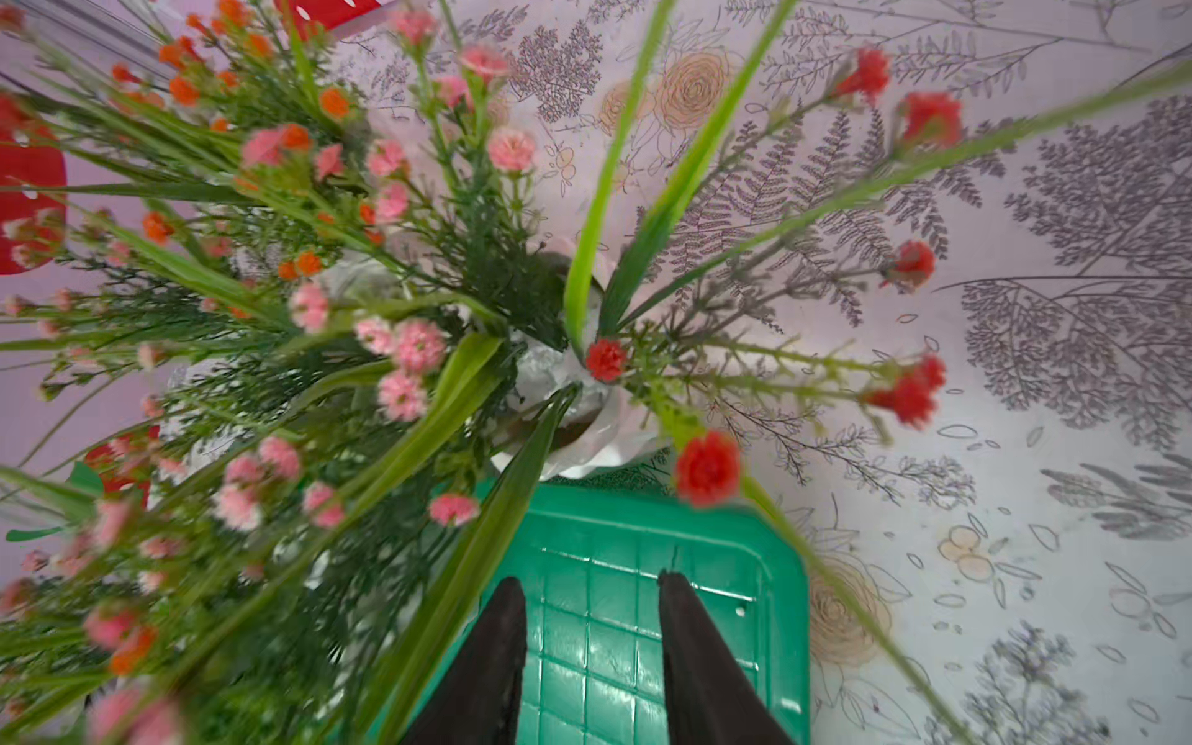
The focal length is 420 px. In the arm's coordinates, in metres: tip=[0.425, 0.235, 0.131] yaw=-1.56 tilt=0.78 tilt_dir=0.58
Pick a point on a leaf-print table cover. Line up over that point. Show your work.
Leaf-print table cover: at (1007, 539)
Going straight down, the gripper lands at: (709, 522)
Gap right in the image ≈ 0.104 m
Gap up in the image ≈ 0.004 m
Image right, in the arm's axes = (cos(yaw), sin(yaw)) = (cos(-1.56), sin(-1.56)) = (0.011, -1.000)
Image up, in the arm's axes = (-sin(yaw), cos(yaw)) = (1.000, 0.011)
Move = gap right × image right + gap up × image up = 0.104 × (0.011, -1.000) + 0.004 × (1.000, 0.011) = (0.005, -0.104) m
Target = tip + move = (0.425, 0.235) + (0.005, -0.104) = (0.430, 0.131) m
Length of the move = √(0.005² + (-0.104)²) = 0.104 m
Already lined up (within 0.02 m)? 0.104 ≥ 0.02, so no
